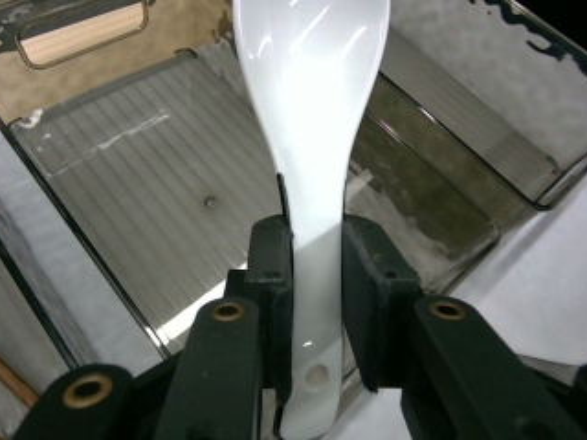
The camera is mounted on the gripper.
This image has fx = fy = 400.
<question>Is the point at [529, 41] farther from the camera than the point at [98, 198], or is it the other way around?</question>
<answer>point at [529, 41]</answer>
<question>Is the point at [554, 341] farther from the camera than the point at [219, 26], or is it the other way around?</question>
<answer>point at [219, 26]</answer>
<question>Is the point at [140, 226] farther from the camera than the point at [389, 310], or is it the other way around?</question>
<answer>point at [140, 226]</answer>
